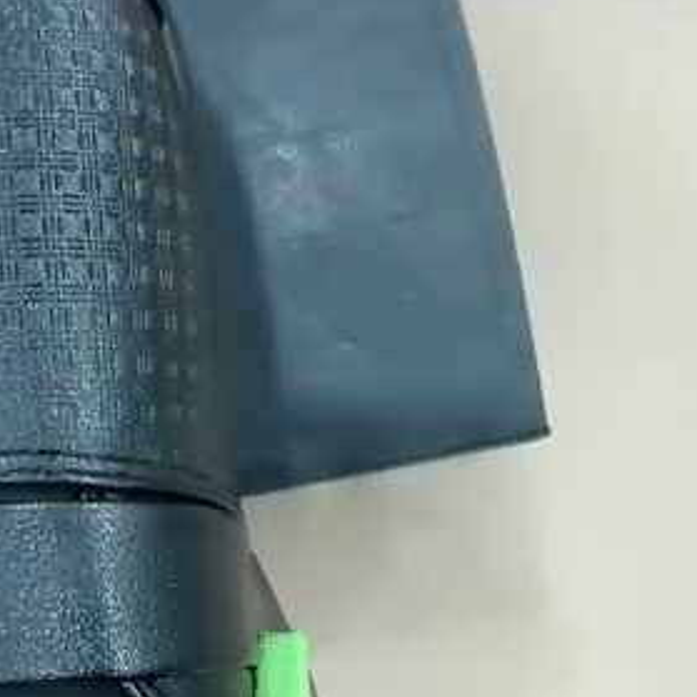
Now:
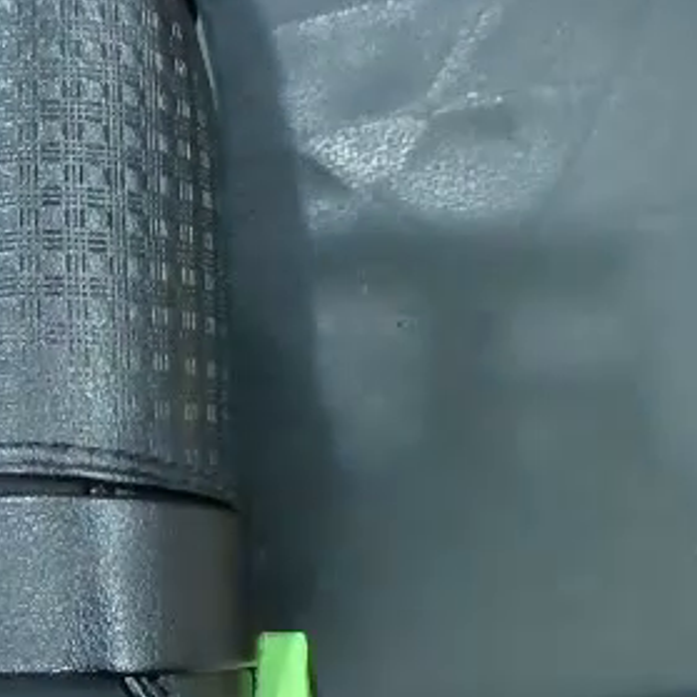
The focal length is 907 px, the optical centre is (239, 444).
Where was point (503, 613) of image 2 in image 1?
[244, 360]
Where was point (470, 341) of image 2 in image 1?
[204, 127]
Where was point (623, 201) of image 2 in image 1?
[324, 17]
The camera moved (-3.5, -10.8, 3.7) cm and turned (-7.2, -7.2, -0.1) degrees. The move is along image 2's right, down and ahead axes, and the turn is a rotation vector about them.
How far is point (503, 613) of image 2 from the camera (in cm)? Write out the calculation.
Match in image 1: (244, 360)
Lens distortion: too large to triangulate
Estimated depth ~ 23.9 cm
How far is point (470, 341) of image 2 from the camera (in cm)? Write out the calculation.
Match in image 1: (204, 127)
Lens distortion: too large to triangulate
Estimated depth ~ 22.3 cm
